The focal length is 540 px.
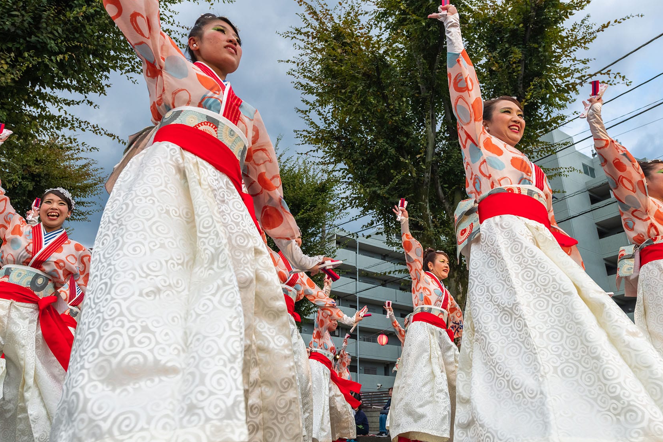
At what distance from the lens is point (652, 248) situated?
12.7ft

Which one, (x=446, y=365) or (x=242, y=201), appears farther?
(x=446, y=365)

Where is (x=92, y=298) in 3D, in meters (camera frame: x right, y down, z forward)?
(-0.66, 0.22, 1.50)

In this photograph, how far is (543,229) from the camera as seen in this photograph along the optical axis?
8.63 feet

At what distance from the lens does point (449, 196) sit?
11.4 m

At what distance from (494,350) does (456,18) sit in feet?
5.97

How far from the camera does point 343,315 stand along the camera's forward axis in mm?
9052

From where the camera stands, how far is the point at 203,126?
6.74 ft

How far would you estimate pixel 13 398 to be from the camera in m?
4.14

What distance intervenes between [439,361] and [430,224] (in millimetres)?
5149

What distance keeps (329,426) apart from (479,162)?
19.8 ft

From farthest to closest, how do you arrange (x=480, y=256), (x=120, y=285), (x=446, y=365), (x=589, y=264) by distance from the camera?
(x=589, y=264)
(x=446, y=365)
(x=480, y=256)
(x=120, y=285)

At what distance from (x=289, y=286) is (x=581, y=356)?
5.30m

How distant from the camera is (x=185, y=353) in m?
1.46

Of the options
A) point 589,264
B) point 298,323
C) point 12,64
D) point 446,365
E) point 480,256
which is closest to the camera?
point 480,256

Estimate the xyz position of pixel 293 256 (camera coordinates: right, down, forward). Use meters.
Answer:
(-0.20, 0.18, 2.79)

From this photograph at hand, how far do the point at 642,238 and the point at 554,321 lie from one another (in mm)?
2241

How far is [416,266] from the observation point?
5.83 m

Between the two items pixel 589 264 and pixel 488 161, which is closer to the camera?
pixel 488 161

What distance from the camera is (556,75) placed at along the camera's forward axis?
36.0 ft

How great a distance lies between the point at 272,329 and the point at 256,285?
0.17 metres

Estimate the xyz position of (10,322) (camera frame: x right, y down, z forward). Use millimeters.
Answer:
(-2522, 801, 4261)

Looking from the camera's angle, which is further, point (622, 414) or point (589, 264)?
point (589, 264)
